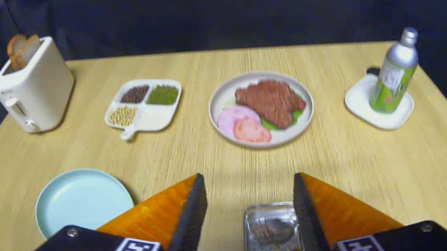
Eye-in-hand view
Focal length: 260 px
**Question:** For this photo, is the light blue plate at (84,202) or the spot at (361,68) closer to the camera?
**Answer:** light blue plate at (84,202)

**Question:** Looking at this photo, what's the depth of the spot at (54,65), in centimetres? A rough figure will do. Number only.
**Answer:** 55

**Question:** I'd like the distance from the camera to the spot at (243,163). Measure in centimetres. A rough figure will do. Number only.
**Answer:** 45

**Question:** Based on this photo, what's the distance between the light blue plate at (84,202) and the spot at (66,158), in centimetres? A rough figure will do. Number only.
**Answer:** 14

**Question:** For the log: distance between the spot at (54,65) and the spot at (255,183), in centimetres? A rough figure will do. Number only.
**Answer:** 56

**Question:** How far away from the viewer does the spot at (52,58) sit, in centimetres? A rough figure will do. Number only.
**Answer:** 54

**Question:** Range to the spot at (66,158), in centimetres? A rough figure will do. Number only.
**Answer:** 49

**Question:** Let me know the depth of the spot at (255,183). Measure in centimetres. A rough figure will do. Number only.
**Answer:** 42

